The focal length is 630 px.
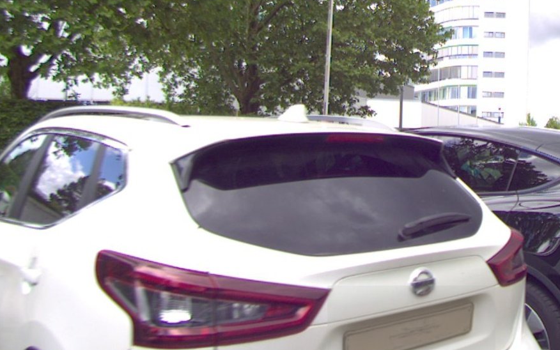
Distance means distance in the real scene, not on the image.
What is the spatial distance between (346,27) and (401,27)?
2.59m

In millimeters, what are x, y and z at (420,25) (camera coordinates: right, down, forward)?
(5238, -5359, 22831)

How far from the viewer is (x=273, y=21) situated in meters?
29.0

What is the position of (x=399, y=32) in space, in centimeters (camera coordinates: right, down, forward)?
(413, -472, 2122)

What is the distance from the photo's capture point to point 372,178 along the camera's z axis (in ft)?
7.84

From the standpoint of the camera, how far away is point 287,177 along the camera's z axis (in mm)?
2129

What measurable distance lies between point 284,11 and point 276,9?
541 centimetres

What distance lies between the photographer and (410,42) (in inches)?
846

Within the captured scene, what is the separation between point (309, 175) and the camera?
2.19m

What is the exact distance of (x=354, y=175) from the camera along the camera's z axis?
7.42 ft

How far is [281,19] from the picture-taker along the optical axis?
2861 centimetres

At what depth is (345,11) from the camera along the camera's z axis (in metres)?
22.7

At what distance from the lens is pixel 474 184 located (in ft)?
8.47

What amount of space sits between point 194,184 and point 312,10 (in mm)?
22998

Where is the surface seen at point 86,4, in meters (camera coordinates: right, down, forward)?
(-3.36, -2.94, 12.02)
